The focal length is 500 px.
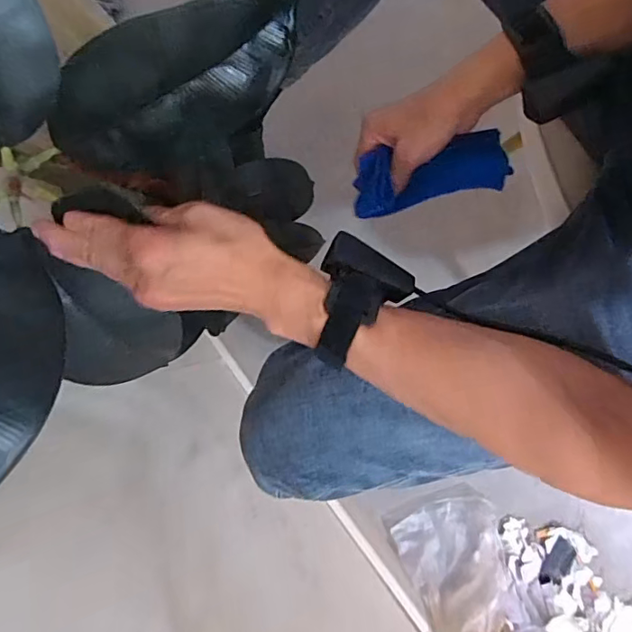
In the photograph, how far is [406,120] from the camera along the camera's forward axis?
1.288 ft

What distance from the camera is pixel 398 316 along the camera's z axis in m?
0.343

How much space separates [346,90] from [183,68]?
0.722 m

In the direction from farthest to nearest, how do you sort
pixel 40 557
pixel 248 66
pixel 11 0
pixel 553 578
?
1. pixel 553 578
2. pixel 40 557
3. pixel 248 66
4. pixel 11 0

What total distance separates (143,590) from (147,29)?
398 mm

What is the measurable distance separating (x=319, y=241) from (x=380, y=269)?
0.326m

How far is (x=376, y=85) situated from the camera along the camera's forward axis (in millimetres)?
979

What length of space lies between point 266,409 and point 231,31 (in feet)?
0.888

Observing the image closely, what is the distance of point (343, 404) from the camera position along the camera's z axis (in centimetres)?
38.0

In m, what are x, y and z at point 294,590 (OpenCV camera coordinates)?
(-0.015, 0.291, 0.651)

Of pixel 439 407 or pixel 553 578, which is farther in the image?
pixel 553 578

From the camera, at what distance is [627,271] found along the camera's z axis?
0.366 metres

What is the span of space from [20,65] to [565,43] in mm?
382

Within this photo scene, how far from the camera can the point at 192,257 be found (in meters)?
0.335

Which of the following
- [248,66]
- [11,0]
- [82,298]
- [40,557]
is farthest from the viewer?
[82,298]

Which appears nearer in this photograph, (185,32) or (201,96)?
(185,32)

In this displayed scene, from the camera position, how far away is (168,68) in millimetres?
334

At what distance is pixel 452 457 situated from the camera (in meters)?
0.383

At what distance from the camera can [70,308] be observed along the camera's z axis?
1.471 feet

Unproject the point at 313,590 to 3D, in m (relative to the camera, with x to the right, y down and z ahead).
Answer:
(0.006, 0.304, 0.673)

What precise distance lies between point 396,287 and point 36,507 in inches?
11.39

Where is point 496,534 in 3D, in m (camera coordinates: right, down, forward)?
(0.303, 0.341, 0.885)
